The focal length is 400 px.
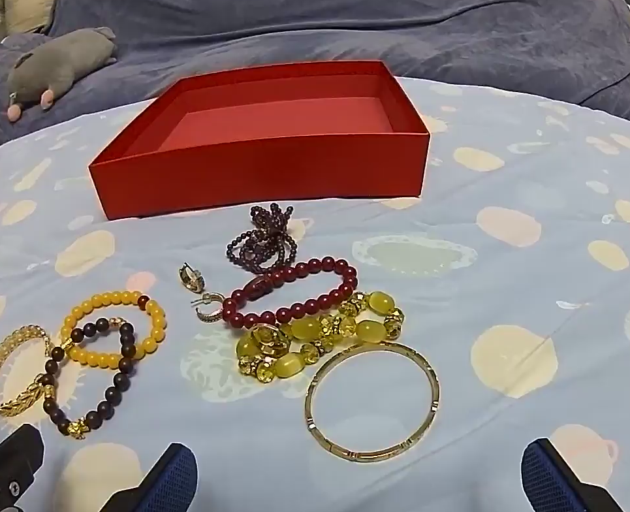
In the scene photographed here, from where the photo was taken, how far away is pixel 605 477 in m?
0.118

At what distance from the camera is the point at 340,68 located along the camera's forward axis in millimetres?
442

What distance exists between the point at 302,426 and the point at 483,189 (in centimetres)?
22.8

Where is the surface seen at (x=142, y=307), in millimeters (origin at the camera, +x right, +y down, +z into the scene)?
(-98, 25, 214)

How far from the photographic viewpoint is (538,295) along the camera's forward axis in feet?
0.669

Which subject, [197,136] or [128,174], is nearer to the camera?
[128,174]

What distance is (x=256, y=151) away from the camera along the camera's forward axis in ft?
0.854

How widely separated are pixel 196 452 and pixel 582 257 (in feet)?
0.842

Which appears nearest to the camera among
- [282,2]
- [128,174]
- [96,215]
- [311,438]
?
[311,438]

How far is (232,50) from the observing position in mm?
988

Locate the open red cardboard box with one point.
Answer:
(266, 137)

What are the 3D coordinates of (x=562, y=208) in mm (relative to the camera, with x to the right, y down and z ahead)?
(190, -45, 275)

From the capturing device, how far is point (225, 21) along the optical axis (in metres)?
1.194

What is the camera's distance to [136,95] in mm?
933

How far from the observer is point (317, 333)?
0.610 feet

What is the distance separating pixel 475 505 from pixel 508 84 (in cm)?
104.4

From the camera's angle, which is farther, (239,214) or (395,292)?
(239,214)

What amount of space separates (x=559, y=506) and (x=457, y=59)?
1.065 meters
